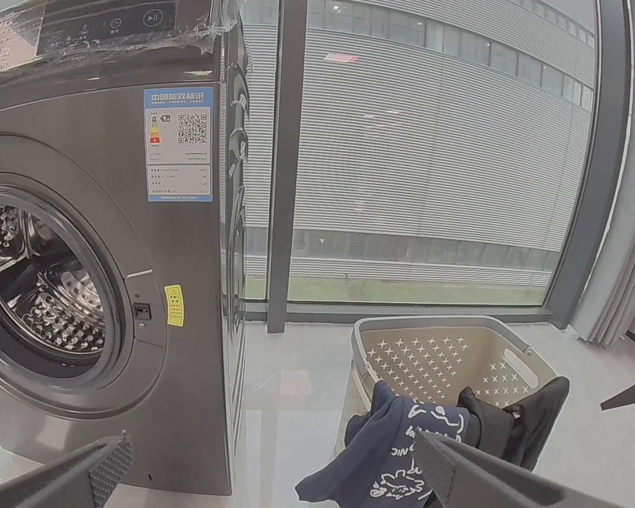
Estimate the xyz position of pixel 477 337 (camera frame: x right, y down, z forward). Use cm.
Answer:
(37.4, 18.3, 65.8)

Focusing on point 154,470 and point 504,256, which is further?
point 504,256

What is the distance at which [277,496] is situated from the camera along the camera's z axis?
517 millimetres

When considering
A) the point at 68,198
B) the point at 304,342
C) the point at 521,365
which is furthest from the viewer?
the point at 304,342

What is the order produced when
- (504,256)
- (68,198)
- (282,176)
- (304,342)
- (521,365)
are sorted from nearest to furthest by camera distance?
(68,198) < (521,365) < (282,176) < (304,342) < (504,256)

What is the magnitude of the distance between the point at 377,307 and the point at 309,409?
0.601 meters

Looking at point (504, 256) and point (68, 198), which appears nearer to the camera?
point (68, 198)

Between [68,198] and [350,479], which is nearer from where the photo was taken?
[68,198]

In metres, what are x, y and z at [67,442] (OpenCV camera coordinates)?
(-0.463, 0.353, 0.384)

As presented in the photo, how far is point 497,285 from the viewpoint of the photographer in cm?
141.4

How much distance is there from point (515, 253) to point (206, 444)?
59.51 inches

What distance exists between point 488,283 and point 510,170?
1.742 feet

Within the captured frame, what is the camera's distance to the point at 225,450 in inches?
16.53

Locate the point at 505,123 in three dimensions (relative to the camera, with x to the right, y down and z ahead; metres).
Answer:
(0.766, -0.530, 1.110)

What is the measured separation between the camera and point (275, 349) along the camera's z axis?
3.293 feet

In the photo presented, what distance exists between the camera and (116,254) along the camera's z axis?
297 mm

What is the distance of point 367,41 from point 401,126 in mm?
315

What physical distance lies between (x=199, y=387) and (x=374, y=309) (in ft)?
3.208

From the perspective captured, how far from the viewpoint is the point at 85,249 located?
283mm

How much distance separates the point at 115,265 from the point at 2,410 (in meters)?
0.479

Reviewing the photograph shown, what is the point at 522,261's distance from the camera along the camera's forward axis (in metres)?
1.385

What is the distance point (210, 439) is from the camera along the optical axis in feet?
1.335

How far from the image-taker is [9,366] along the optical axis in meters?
0.321
